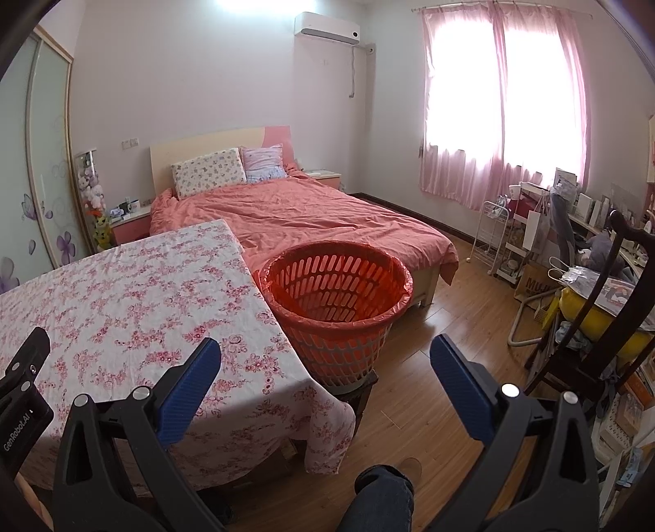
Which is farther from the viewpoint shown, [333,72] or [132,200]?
[333,72]

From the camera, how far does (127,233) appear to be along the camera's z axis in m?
1.70

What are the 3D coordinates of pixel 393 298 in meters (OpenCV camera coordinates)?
(0.135, 0.065, 0.505)

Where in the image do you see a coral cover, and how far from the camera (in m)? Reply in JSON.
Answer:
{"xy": [311, 217], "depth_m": 1.487}

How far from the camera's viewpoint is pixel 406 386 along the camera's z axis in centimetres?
100.4

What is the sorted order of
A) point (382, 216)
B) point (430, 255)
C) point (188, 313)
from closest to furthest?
point (188, 313)
point (430, 255)
point (382, 216)

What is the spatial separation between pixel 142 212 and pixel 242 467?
7.381 feet

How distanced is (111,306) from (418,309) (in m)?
1.48

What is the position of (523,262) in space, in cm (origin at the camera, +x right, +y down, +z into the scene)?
(152.2, -3.6, 153.3)

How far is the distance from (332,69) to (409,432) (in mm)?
3479

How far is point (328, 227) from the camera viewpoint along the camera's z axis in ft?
4.40

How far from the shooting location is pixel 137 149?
172.9cm

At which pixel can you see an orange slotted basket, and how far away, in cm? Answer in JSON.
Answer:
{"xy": [338, 295], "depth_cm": 63.4}

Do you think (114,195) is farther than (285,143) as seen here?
No

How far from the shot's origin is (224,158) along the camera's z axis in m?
2.11

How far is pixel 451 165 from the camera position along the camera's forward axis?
218.8 cm

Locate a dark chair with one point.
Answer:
[619, 323]

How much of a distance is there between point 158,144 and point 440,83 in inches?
112.34

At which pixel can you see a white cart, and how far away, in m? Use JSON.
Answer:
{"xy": [491, 233], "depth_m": 2.052}

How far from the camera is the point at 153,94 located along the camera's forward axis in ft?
5.12

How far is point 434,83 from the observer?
1947 millimetres
